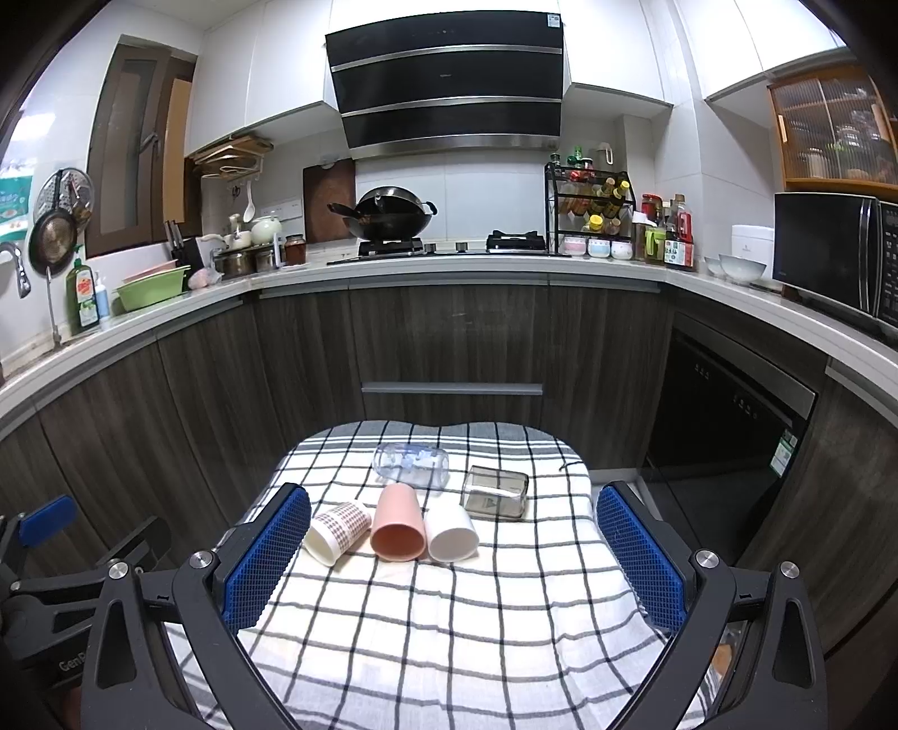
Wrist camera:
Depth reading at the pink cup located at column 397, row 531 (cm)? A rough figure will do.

About 44 cm.

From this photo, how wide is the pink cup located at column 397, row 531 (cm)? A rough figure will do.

Around 7 cm, I'd say.

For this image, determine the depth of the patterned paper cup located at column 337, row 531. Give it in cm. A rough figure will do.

Roughly 41 cm from the viewpoint.

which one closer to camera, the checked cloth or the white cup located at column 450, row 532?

I'd say the checked cloth.

